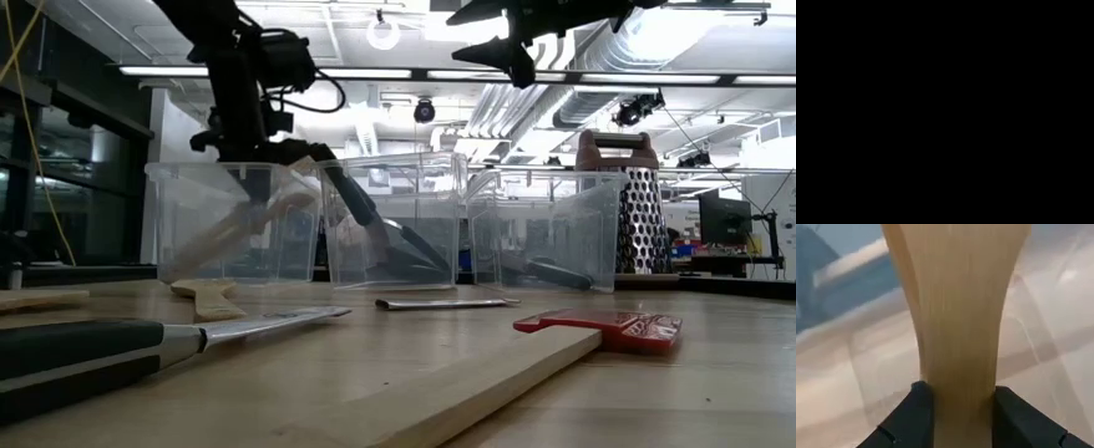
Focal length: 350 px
The distance from the camera to the pale wooden spoon handle at (957, 312) comes out to 88 mm.
The surface at (931, 401) appears at a camera distance of 93 mm.
The z-distance from the camera to the surface at (979, 304) is 88 mm.
Relative to the camera, the surface at (1033, 436) sits at a depth of 74 mm.
